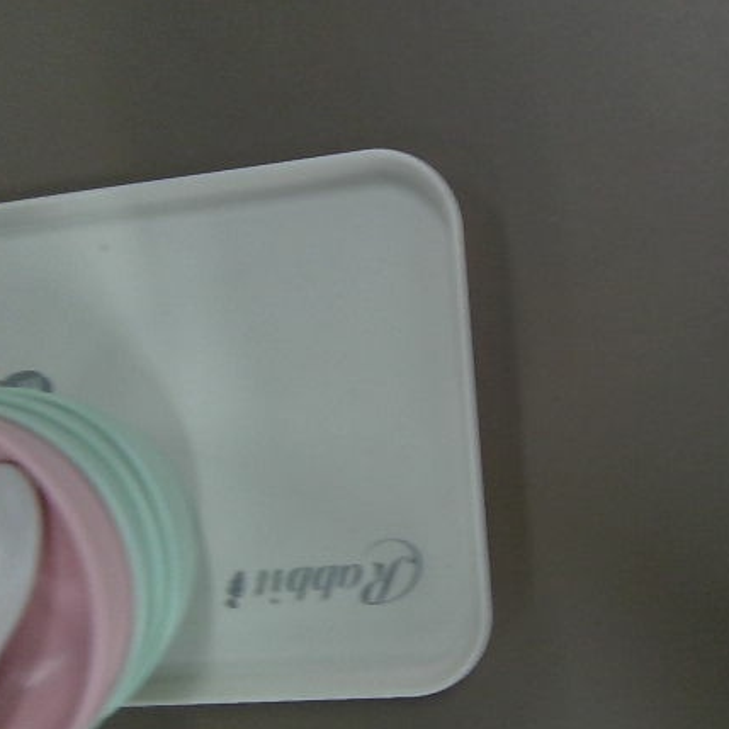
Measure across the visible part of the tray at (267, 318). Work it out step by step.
Actual size ≈ 22.4 cm
Edges: (183, 177), (223, 701)
Size in the image = √((223 - 183)² + (701 - 177)²) = 526 px
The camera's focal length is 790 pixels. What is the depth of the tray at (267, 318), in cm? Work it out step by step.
Distance from the camera = focal length × actual size / size in the image = 790 × 22.4 / 526 = 33.6 cm
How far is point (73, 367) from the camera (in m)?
0.34
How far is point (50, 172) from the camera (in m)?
0.34
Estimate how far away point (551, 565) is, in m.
0.32
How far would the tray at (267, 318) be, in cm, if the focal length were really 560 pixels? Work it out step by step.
Distance from the camera = focal length × actual size / size in the image = 560 × 22.4 / 526 = 23.8 cm
